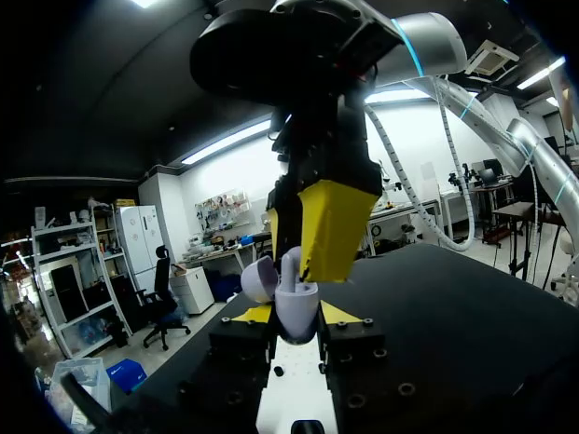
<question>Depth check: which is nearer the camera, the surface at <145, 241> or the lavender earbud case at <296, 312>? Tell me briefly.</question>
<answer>The lavender earbud case at <296, 312> is closer.</answer>
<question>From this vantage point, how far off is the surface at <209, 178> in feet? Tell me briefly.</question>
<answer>Its depth is about 11.5 ft.</answer>
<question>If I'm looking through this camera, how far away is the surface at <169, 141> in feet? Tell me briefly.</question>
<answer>I'd say 10.5 ft.</answer>
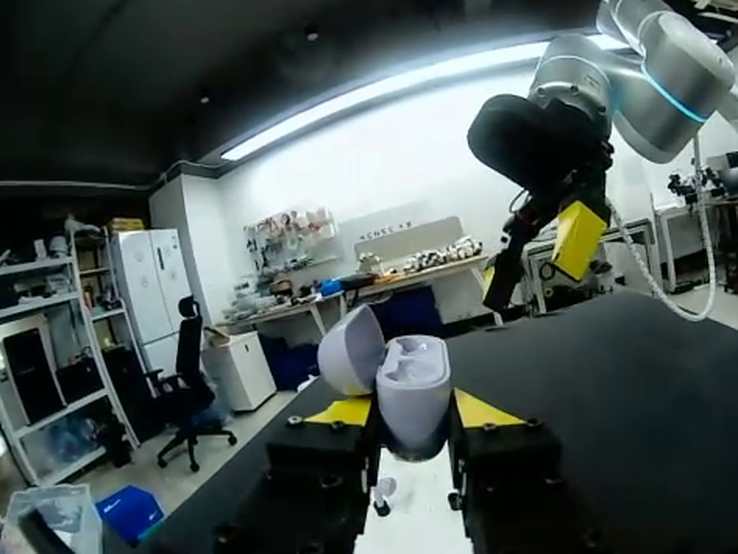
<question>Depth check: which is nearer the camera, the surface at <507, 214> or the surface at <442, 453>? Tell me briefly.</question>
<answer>The surface at <442, 453> is closer.</answer>
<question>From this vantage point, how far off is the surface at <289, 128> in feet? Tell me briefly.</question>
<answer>Its depth is about 9.9 ft.</answer>
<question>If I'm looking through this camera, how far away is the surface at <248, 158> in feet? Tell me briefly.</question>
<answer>I'd say 11.9 ft.</answer>
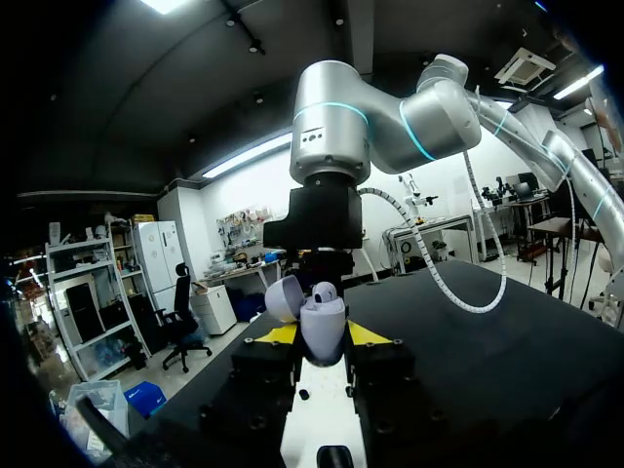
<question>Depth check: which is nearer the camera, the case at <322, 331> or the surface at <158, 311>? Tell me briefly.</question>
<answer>The case at <322, 331> is closer.</answer>
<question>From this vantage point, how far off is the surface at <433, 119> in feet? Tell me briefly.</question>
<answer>Its depth is about 0.6 ft.</answer>
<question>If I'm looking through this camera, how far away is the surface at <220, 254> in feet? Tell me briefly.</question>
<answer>I'd say 10.9 ft.</answer>
